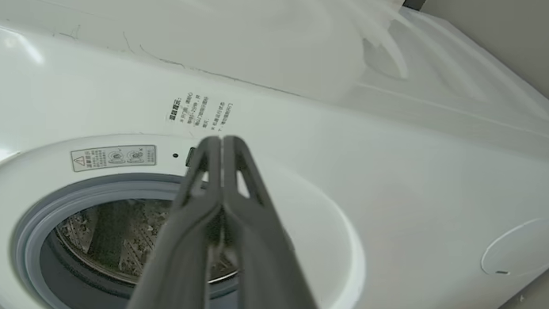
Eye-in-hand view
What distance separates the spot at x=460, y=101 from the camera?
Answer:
0.444 m.
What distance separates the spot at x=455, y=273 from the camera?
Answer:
0.496 m.
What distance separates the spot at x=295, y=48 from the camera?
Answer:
0.390 m.
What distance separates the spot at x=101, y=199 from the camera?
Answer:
0.378 m.
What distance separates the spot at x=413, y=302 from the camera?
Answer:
0.528 m.
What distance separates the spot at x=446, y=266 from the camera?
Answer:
0.483 m.
